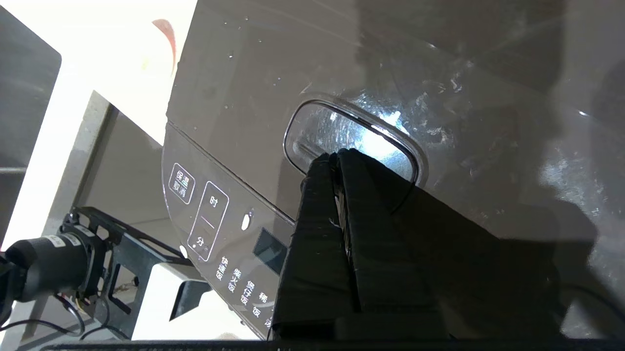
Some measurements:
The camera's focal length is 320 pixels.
Prompt: How much distance separates the camera from the oval release button at 349,142, in mm? Leave out the unit.
Response: 136

Prompt: Find out if the spot at pixel 124,48 is farther than 300 mm from the camera
Yes or no?
Response: Yes.

Prompt: If I'm looking through this camera, how far away is the spot at pixel 42,59, in mm? Leave out the unit.
Response: 827

Prompt: What is the depth value of the spot at pixel 236,247, in mm? Leave out the unit.
Response: 166

Prompt: camera to the spot at pixel 543,104 distance pls
(Unit: mm) Leave out the unit.
Response: 100

